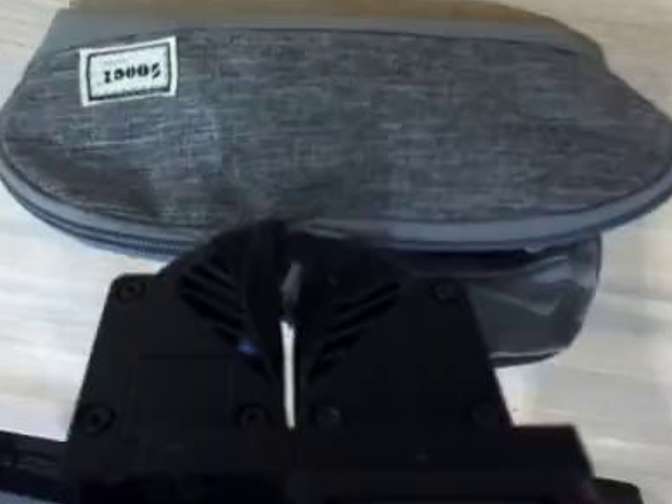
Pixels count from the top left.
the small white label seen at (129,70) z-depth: 22.6 cm
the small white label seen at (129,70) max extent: 3.6 cm
